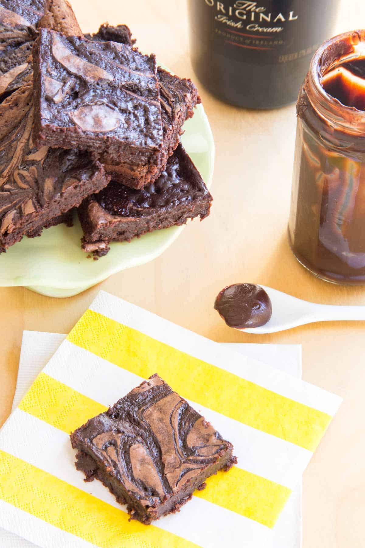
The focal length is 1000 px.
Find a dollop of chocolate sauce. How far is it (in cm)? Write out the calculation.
Pixel: (244, 306)
Endpoints: (215, 301), (272, 310)
Span in the image = √((272 − 215)² + (310 − 301)²) = 58 px
Actual span ≈ 3.0 cm
Depth = focal length × actual span ÷ span in the image = 1000 × 3.0 ÷ 58 = 51.7 cm
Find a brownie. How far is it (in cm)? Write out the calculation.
Pixel: (151, 451)
Endpoints: (72, 443), (234, 457)
Span in the image = √((234 − 72)² + (457 − 443)²) = 163 px
Actual span ≈ 7.8 cm
Depth = focal length × actual span ÷ span in the image = 1000 × 7.8 ÷ 163 = 47.9 cm
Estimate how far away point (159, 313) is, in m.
0.54
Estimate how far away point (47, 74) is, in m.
0.46
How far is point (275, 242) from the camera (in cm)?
55.7
